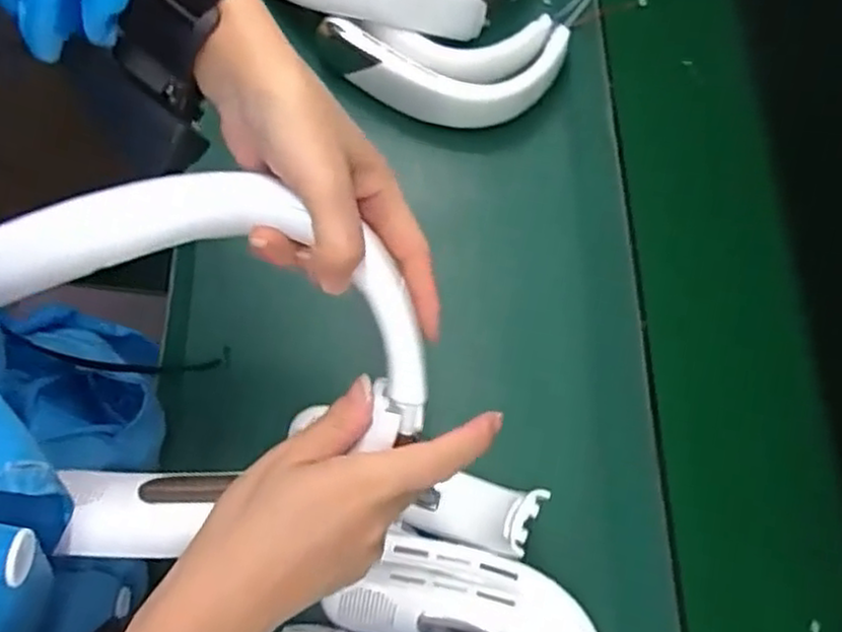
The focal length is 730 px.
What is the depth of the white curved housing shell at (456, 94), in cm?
66.0
